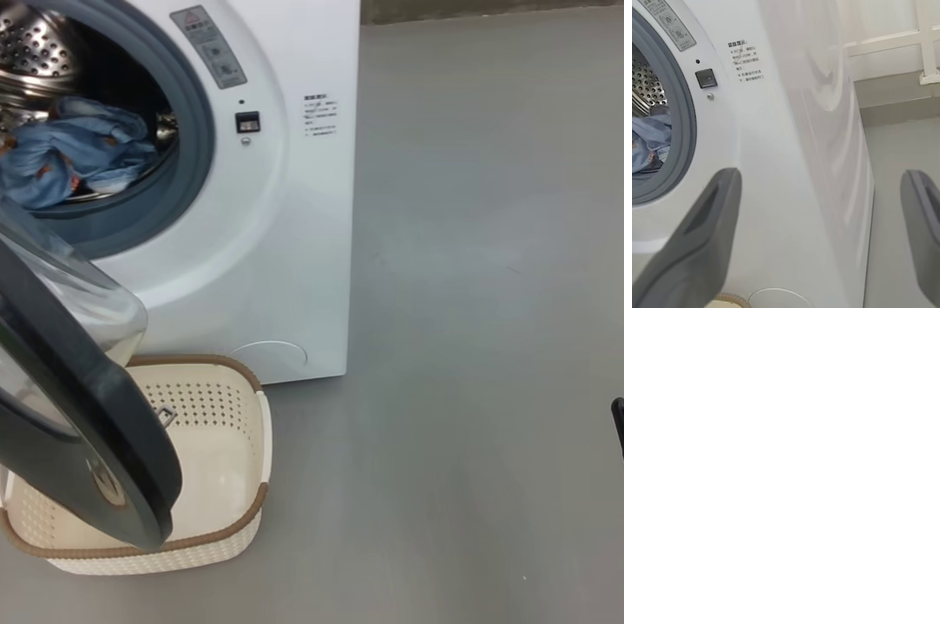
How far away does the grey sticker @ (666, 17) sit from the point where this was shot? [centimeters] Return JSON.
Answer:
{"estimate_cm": 46.3}
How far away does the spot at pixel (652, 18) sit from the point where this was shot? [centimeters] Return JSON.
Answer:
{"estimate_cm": 46.8}
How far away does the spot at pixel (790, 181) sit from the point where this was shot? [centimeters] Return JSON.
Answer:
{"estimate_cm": 51.3}
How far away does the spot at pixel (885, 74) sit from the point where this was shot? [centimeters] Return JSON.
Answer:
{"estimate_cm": 147.8}
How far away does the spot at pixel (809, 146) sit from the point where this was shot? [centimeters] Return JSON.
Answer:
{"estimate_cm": 51.3}
